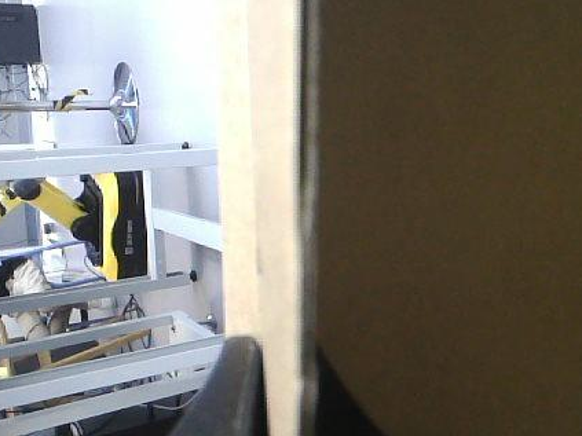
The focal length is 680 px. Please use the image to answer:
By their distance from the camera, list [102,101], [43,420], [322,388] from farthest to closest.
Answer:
[102,101]
[43,420]
[322,388]

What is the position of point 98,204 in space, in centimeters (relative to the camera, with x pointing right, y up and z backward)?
(-133.1, 9.5, -465.6)

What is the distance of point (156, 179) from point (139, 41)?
815 millimetres

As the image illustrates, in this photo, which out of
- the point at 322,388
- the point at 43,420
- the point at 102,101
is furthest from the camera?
the point at 102,101

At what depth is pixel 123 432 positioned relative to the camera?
326.0cm

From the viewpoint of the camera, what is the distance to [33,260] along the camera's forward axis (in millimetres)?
4719

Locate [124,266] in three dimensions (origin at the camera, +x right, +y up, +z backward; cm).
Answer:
(-112.3, -32.5, -455.8)

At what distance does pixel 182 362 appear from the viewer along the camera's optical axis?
3.110m

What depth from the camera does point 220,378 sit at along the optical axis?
0.098 metres

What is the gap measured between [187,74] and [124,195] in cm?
142.2

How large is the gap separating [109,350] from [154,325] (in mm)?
335

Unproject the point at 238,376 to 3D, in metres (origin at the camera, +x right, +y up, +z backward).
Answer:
(-0.008, -0.023, -0.099)

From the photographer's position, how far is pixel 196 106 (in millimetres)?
3182

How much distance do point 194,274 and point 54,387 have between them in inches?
67.53

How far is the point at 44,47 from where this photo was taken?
509.7 centimetres

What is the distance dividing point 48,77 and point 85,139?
956 mm

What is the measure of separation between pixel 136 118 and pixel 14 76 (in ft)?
6.249

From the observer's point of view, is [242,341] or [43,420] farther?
[43,420]

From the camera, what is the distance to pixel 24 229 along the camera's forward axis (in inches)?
198.44

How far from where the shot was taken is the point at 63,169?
2574 millimetres

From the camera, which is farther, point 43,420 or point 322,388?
point 43,420

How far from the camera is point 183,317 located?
14.306 feet
